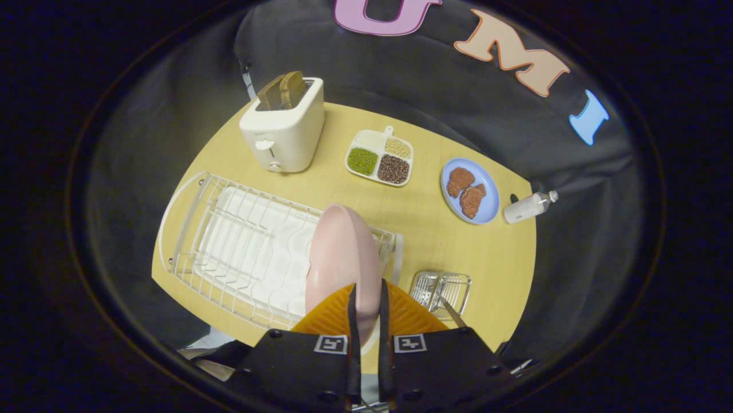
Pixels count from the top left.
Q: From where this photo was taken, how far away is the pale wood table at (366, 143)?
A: 43.6 centimetres
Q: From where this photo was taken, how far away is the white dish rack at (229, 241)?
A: 31.8 centimetres
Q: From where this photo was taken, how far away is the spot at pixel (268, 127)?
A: 24.1 centimetres
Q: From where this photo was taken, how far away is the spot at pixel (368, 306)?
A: 10.6 centimetres
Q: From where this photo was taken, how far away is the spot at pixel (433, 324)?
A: 8.1 centimetres
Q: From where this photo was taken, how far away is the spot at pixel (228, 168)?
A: 36.8 centimetres
